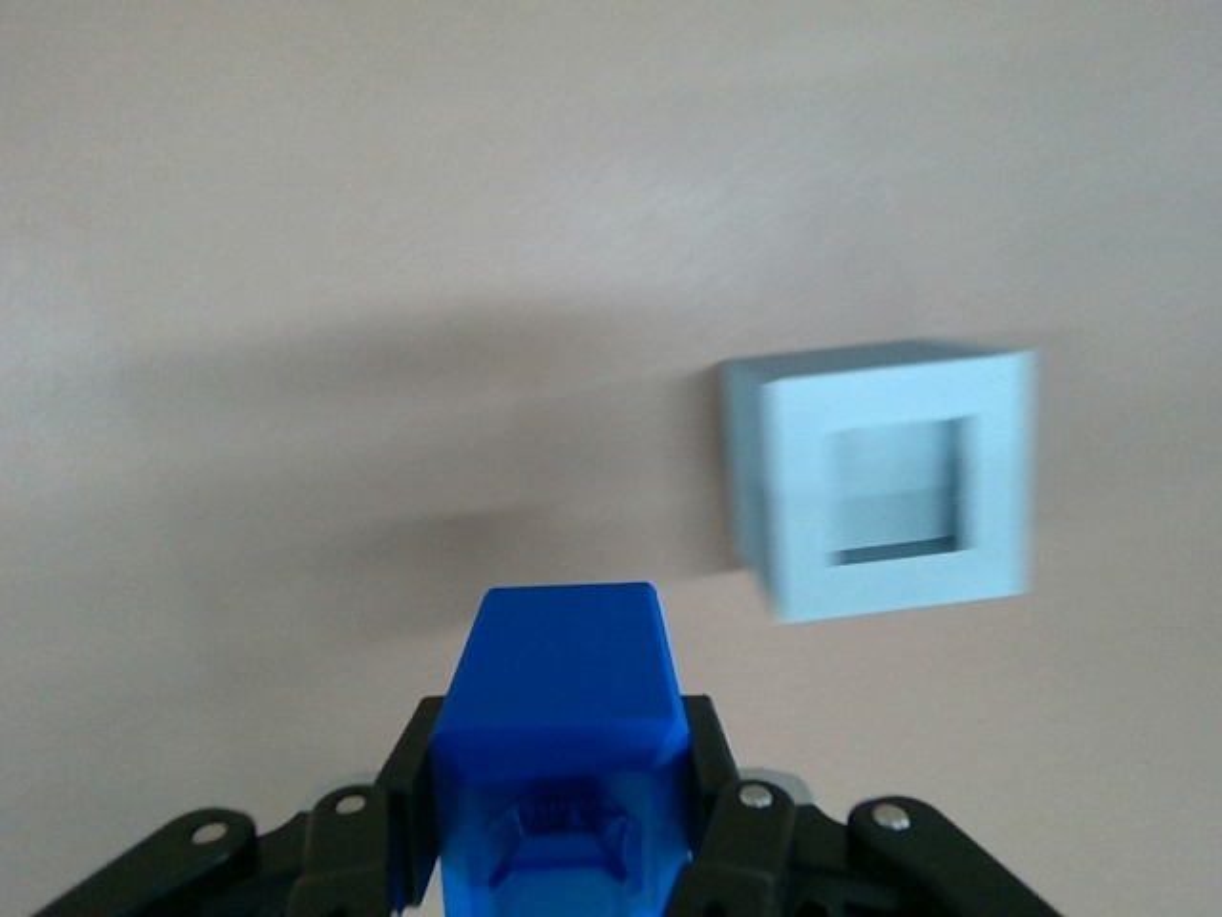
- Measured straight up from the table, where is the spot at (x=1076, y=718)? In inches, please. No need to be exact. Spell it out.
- zero inches
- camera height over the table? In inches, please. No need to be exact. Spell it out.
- thirteen inches
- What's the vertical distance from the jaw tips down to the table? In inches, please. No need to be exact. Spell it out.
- seven inches
